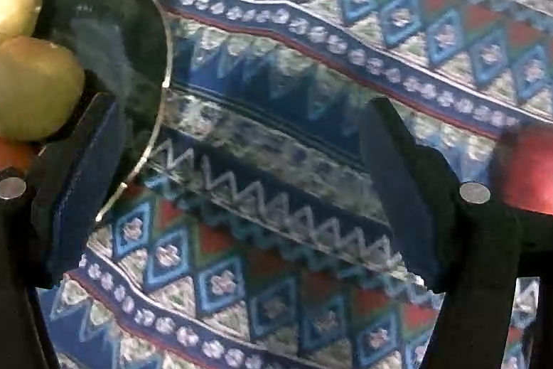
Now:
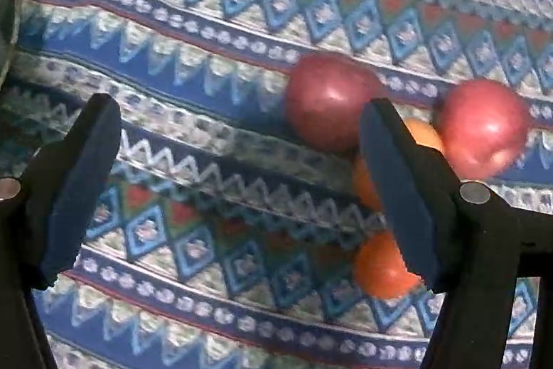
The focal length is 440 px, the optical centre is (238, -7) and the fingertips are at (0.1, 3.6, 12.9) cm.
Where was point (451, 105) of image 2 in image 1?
out of view
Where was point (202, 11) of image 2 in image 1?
[405, 56]
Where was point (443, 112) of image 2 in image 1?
out of view
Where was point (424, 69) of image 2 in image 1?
out of view
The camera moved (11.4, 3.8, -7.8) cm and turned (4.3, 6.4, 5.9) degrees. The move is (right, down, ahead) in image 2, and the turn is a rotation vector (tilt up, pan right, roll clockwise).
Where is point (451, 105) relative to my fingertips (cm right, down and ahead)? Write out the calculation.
Same point in image 1: out of view, so can't triangulate
Depth by eye ≈ 26.8 cm
Right of the camera ≈ 14.5 cm
Down from the camera ≈ 7.6 cm
Offset = (right, down, depth) - fingertips = (14.5, 7.6, 26.8) - (0.1, 3.6, 12.9) = (14.4, 4.0, 13.9) cm
Would closing now pinch that exact spot? no
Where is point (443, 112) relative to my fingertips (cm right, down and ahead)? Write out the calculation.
Same point in image 1: out of view, so can't triangulate
Depth by eye ≈ 27.3 cm
Right of the camera ≈ 14.3 cm
Down from the camera ≈ 8.2 cm
Offset = (right, down, depth) - fingertips = (14.3, 8.2, 27.3) - (0.1, 3.6, 12.9) = (14.2, 4.6, 14.4) cm
Would closing now pinch that exact spot? no
